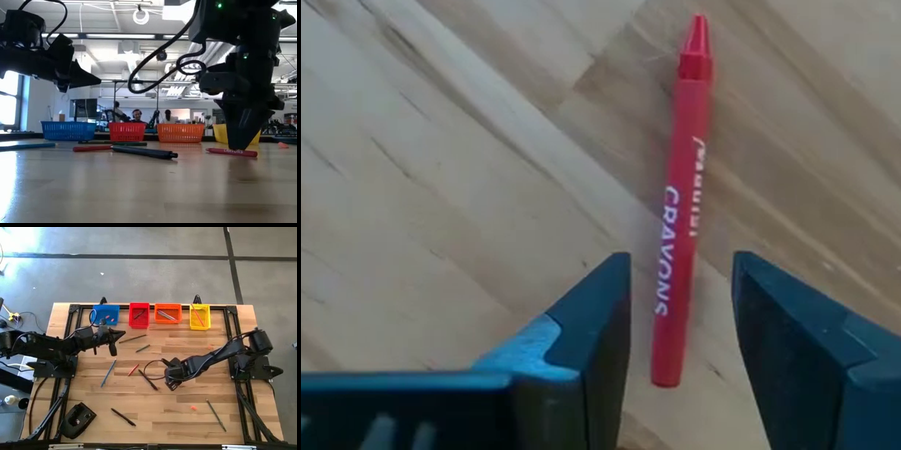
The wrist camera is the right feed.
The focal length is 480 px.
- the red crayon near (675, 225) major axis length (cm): 8.9
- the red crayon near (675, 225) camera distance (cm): 11.0
